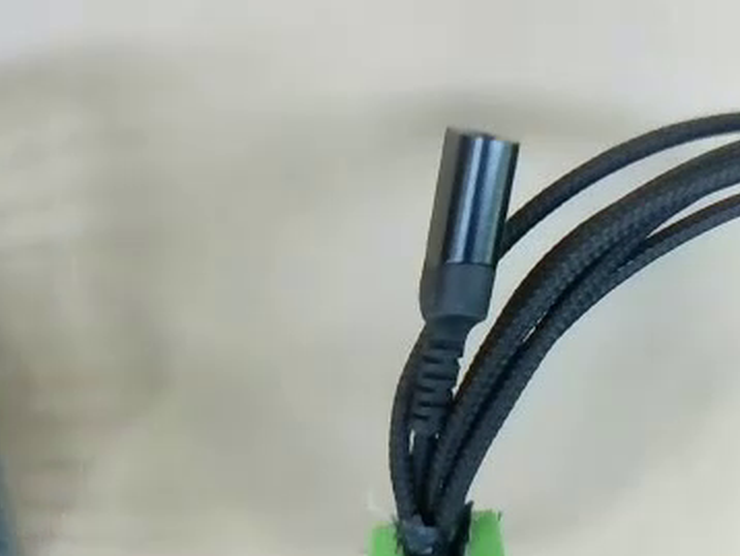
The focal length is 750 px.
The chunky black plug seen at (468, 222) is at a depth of 12 cm.
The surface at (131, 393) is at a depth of 27 cm.
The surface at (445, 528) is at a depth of 13 cm.
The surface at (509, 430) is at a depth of 28 cm.
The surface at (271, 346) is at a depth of 27 cm.
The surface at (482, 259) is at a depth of 13 cm.
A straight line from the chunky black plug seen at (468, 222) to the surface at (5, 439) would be 24 cm long.
